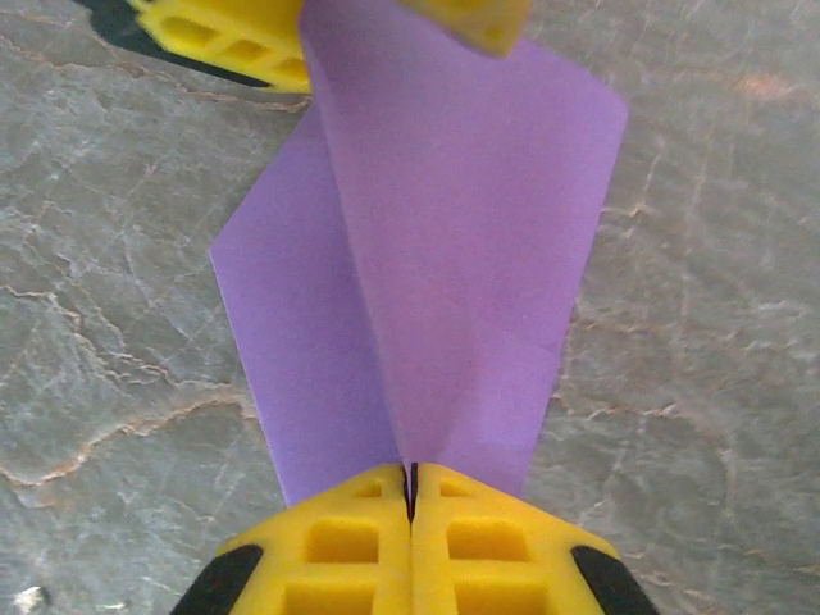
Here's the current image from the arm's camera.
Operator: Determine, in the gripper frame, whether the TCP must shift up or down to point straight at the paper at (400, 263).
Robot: up
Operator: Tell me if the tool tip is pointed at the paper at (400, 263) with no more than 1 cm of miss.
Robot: no
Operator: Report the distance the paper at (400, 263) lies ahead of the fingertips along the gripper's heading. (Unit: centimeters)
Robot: about 5.4 cm
